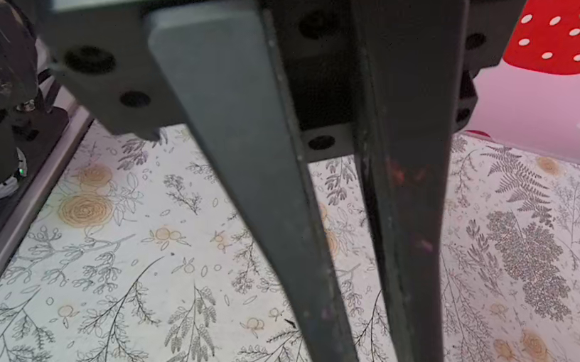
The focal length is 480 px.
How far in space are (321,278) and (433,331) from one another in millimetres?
22

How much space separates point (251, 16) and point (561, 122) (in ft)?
2.560

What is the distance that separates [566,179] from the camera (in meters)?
0.650

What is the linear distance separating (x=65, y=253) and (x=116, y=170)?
98 mm

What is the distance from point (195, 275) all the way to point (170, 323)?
0.153 feet

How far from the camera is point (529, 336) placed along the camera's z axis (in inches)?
17.34

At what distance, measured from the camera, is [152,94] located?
112mm

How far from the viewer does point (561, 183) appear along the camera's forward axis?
0.639 metres

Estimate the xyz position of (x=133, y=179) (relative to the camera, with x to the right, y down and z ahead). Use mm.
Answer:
(-139, 1, 508)

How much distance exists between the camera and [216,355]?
0.391 metres

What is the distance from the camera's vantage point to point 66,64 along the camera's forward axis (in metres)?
0.098

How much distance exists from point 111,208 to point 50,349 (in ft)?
0.432

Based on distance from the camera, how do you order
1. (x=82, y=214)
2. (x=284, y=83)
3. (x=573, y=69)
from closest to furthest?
(x=284, y=83) → (x=82, y=214) → (x=573, y=69)

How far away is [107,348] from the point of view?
1.270 ft

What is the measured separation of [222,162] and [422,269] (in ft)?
0.128

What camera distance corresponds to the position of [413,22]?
0.281 ft

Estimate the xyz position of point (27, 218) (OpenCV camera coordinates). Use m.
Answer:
(-0.205, 0.032, 0.461)

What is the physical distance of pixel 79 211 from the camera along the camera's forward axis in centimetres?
47.3

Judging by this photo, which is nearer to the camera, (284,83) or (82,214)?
(284,83)

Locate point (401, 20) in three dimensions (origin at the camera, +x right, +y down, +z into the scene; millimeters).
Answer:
(20, -27, 85)

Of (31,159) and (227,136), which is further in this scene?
(31,159)

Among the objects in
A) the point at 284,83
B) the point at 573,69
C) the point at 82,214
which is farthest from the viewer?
the point at 573,69
